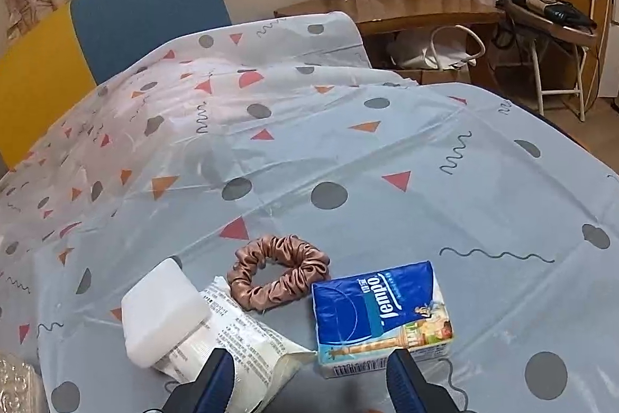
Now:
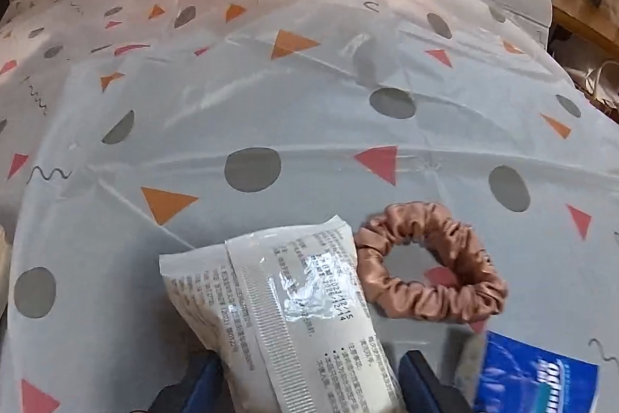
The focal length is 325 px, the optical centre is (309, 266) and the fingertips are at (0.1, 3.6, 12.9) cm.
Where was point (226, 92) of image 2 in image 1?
[137, 233]
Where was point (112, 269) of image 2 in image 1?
[112, 365]
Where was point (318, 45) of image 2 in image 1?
[178, 177]
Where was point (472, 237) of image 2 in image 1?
[292, 240]
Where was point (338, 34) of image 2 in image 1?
[187, 164]
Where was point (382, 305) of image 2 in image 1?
[255, 306]
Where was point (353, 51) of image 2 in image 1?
[200, 169]
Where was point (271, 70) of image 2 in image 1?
[157, 208]
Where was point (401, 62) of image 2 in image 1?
[236, 157]
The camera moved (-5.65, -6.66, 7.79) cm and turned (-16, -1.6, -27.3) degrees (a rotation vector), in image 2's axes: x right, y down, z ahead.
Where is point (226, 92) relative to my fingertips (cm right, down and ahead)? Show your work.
Same point in image 1: (137, 233)
Lens distortion: too large to triangulate
Depth by eye ≈ 18.1 cm
Right of the camera ≈ -5.3 cm
Down from the camera ≈ -11.1 cm
From the fingertips = (right, down, depth) − fingertips = (-5.3, -11.1, 18.1) − (0.1, 3.6, 12.9) = (-5.4, -14.7, 5.2) cm
If I closed now, would that point be between the fingertips? no
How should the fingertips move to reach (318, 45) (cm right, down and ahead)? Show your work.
Same point in image 1: (178, 177)
Lens distortion: too large to triangulate
Depth by eye ≈ 18.6 cm
Right of the camera ≈ 0.6 cm
Down from the camera ≈ -15.2 cm
From the fingertips = (right, down, depth) − fingertips = (0.6, -15.2, 18.6) − (0.1, 3.6, 12.9) = (0.5, -18.8, 5.7) cm
If I closed now, would that point be between the fingertips? no
